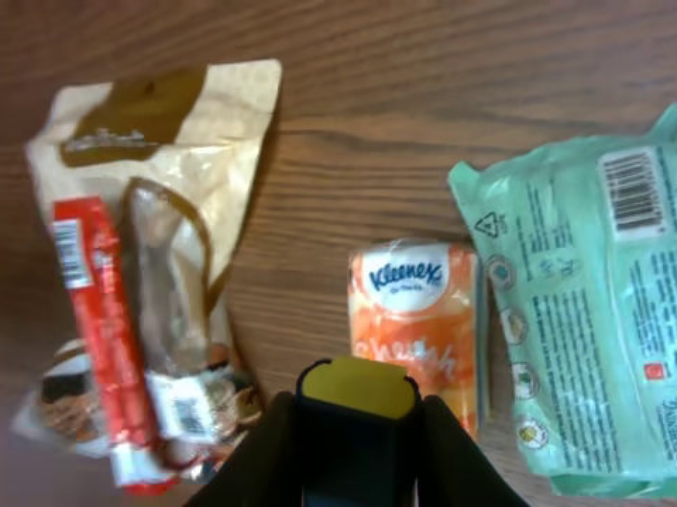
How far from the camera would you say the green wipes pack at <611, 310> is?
Roughly 14.6 cm.
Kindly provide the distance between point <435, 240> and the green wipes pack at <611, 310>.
Roughly 7.3 cm.
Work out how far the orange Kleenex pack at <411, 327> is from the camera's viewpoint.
Roughly 17.4 cm.
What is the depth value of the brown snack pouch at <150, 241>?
Roughly 21.8 cm.
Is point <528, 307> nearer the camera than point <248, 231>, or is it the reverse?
Point <528, 307>.
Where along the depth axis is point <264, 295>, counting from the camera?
Roughly 23.6 cm.
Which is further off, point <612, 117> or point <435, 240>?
Point <435, 240>.
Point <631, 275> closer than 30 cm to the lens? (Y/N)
Y.
